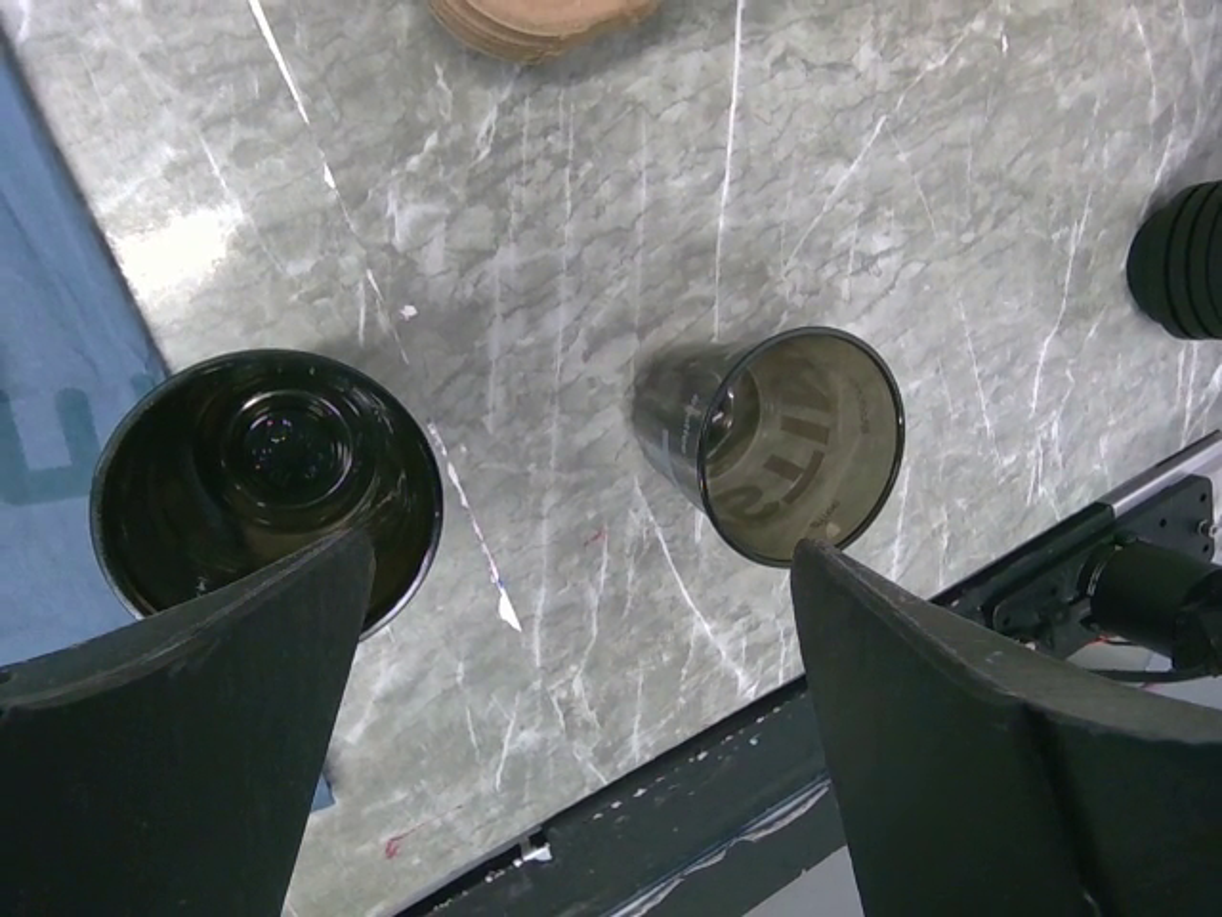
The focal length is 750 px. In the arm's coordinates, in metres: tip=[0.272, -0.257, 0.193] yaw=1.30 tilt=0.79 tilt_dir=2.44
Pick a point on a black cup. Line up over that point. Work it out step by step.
Black cup: pixel (260, 453)
Where the gripper would land: (429, 433)
Offset right in the image: about -0.064 m
Offset up in the image: about -0.003 m
Image right, in the arm's axes = (cos(yaw), sin(yaw)) = (cos(1.30), sin(1.30)) = (0.267, 0.964)
Image up, in the arm's axes = (-sin(yaw), cos(yaw)) = (-0.964, 0.267)
Move = offset right * image right + offset up * image up = -0.064 * (0.267, 0.964) + (-0.003) * (-0.964, 0.267) = (-0.014, -0.062) m
Target = tip + move = (0.272, -0.257) + (-0.014, -0.062) = (0.258, -0.319) m
Distance to move = sqrt((-0.014)^2 + (-0.062)^2) = 0.064 m
Already lined up (within 0.02 m)? 0.064 >= 0.02, so no
